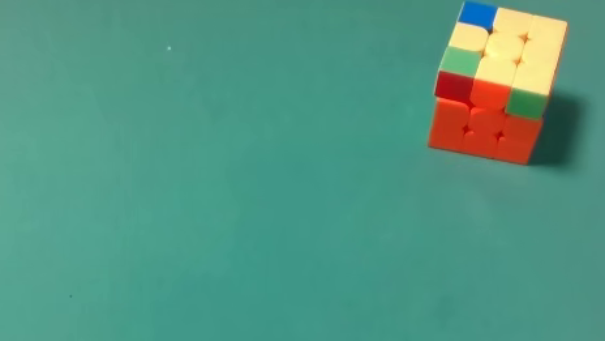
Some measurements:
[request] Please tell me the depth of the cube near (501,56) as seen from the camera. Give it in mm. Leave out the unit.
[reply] 322
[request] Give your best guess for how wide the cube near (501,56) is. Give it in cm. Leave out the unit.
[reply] 4.4
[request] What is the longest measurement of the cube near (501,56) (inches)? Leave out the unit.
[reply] 2.5
